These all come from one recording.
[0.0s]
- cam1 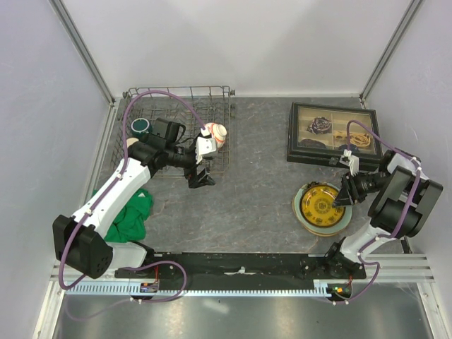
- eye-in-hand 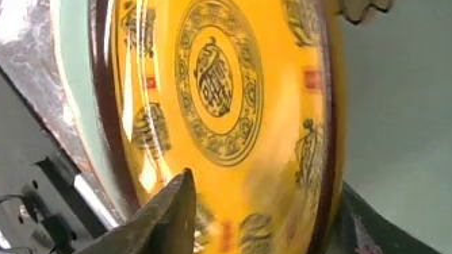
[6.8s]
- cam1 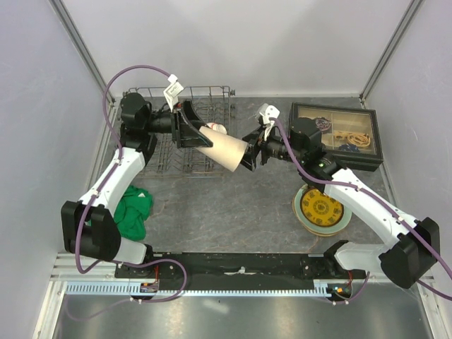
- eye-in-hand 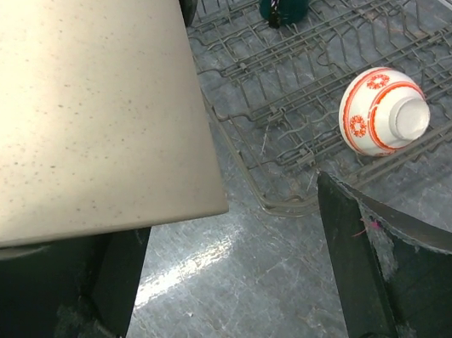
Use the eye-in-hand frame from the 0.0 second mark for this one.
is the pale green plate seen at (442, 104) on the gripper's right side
Yes.
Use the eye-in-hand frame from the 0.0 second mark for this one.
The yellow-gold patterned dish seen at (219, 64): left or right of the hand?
left
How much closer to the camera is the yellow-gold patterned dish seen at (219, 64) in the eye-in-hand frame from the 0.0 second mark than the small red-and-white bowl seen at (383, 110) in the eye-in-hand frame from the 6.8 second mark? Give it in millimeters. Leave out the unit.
202
